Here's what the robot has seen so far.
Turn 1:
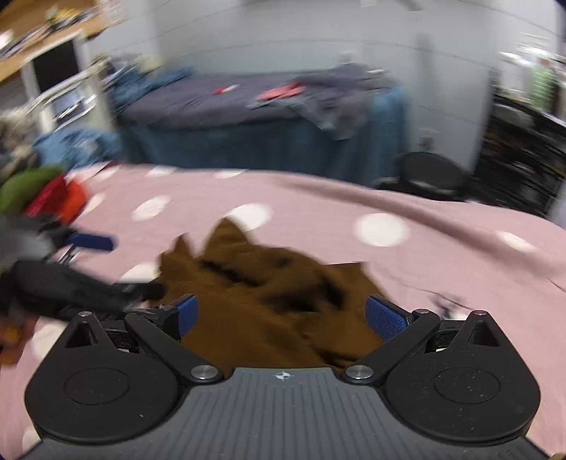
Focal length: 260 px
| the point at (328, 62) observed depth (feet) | 4.0 |
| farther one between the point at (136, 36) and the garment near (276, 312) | point at (136, 36) |
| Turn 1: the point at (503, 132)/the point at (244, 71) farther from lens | point at (244, 71) |
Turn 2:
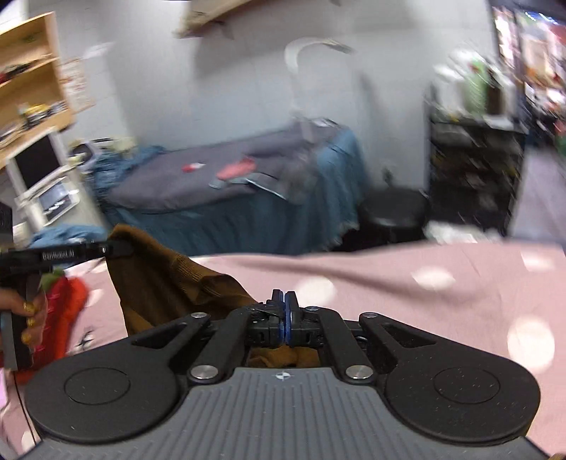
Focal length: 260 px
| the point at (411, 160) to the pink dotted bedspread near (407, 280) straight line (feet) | 3.5 |
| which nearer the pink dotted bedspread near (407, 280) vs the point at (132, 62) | pink dotted bedspread near (407, 280) |
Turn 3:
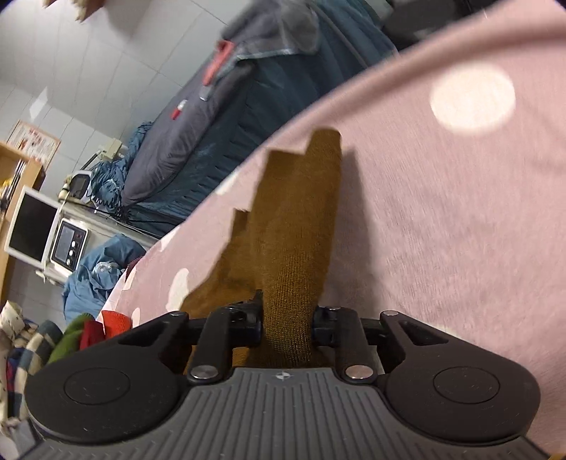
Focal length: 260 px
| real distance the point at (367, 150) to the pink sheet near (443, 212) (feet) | 0.3 |
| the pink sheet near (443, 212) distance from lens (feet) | 0.5 |
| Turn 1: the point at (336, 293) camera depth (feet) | 0.8 |
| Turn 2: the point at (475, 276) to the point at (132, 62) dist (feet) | 8.4 |
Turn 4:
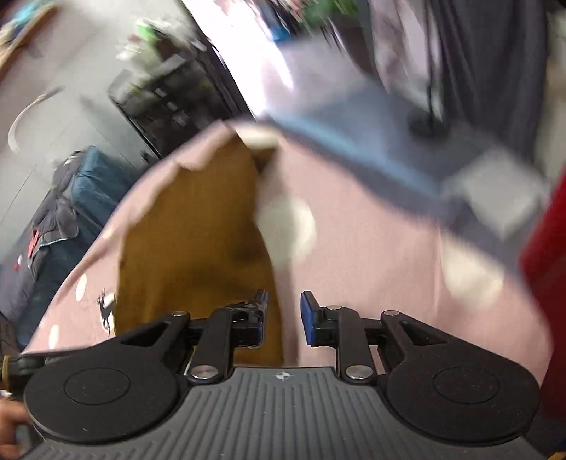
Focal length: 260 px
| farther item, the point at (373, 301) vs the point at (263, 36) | point at (263, 36) |
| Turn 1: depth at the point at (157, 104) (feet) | 3.9 |
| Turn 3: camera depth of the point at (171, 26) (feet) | 3.3 |
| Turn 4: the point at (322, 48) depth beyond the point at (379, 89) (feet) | 2.8 |
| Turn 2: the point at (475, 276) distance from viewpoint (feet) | 1.0 |
